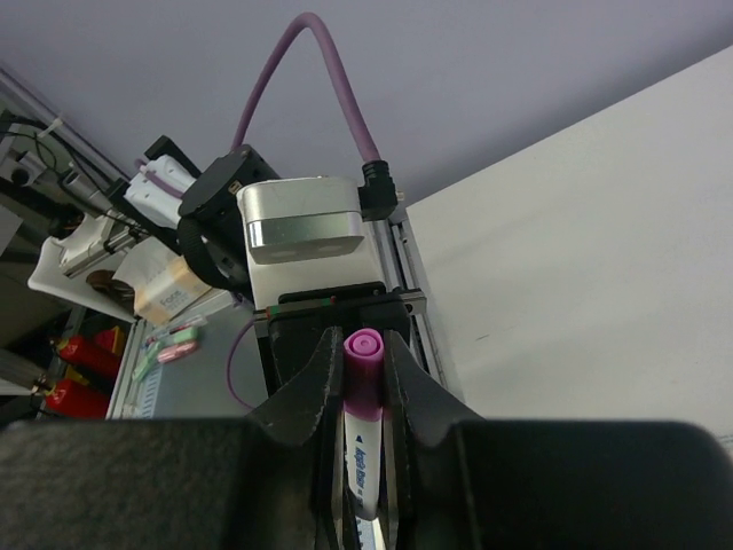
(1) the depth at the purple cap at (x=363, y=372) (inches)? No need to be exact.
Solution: 5 inches.
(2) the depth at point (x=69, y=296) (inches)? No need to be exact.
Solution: 55 inches.
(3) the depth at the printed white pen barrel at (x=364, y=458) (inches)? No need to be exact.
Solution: 6 inches.
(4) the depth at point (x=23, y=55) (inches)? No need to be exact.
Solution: 21 inches.
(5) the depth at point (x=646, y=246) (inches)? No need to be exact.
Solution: 20 inches.
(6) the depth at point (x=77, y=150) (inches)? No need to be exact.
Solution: 24 inches.
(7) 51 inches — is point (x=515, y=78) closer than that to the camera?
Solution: Yes.
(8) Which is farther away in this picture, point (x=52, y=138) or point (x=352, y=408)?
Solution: Point (x=52, y=138).
